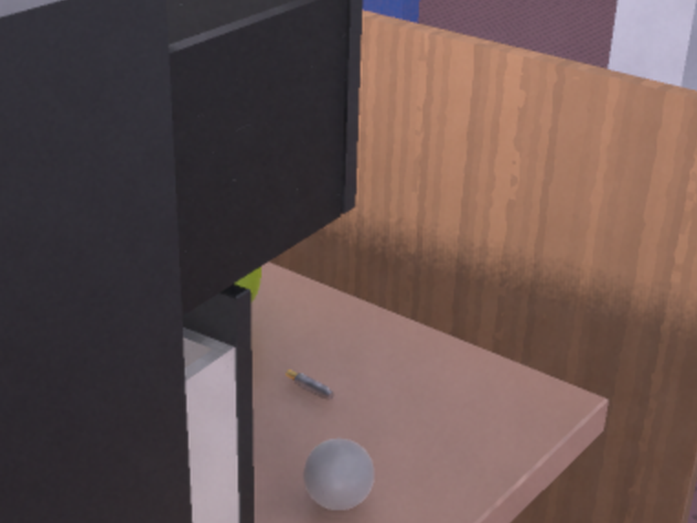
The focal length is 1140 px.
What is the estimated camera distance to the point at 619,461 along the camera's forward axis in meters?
1.068

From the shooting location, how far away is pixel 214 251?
21.89 inches

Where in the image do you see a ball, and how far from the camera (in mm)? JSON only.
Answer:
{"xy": [339, 474], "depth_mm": 661}

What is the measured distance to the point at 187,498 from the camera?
0.577 m

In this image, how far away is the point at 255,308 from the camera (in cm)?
89.9

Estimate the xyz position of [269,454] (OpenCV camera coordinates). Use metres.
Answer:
(-0.051, 0.124, 0.732)

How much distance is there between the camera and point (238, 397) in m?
0.608

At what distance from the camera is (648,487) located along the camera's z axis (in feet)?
3.468

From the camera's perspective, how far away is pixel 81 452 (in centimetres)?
49.5

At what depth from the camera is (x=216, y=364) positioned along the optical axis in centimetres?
58.5
